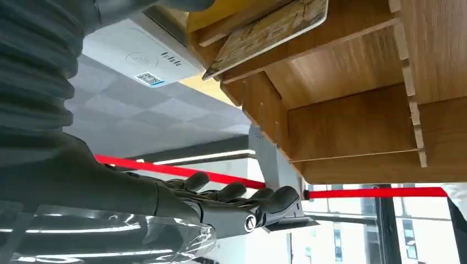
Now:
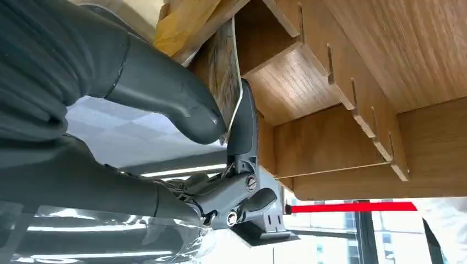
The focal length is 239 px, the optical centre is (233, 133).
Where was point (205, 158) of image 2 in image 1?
[223, 145]
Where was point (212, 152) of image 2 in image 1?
[230, 138]
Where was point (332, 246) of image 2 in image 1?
[350, 231]
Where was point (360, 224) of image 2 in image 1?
[381, 210]
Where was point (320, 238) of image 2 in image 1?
[338, 223]
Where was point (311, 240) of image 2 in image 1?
[329, 225]
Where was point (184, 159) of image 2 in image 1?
[200, 145]
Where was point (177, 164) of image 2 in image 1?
[193, 150]
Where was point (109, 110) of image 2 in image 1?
[126, 99]
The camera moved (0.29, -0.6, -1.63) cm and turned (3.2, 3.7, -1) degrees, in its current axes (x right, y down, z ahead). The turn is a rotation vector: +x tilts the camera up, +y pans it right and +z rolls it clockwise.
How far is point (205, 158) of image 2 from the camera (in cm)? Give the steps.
In image 1: (223, 145)
Lens distortion: small
Corrected for the turn = (223, 145) rotated by (-3.2, -3.7, 1) degrees = (207, 158)
Parallax in x = 207 − 205 = 2 px, too small to triangulate
Estimated depth ≈ 361.2 cm
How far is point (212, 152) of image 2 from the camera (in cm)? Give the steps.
In image 1: (230, 138)
Lens distortion: small
Corrected for the turn = (230, 138) rotated by (-3.2, -3.7, 1) degrees = (214, 151)
Parallax in x = 214 − 212 = 2 px, too small to triangulate
Estimated depth ≈ 355.6 cm
